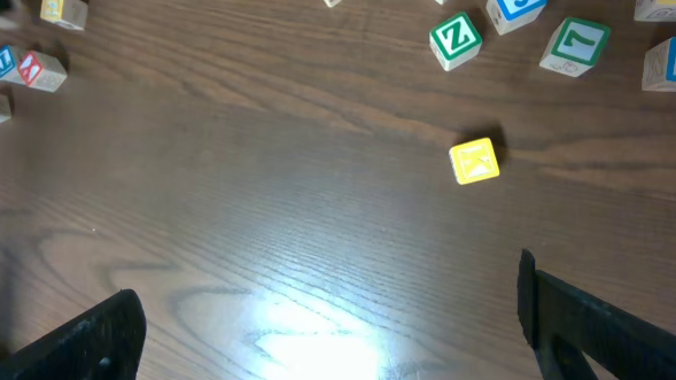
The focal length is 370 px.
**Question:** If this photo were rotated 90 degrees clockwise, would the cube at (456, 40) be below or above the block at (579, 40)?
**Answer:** above

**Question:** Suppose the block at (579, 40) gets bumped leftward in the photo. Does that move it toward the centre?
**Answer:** yes

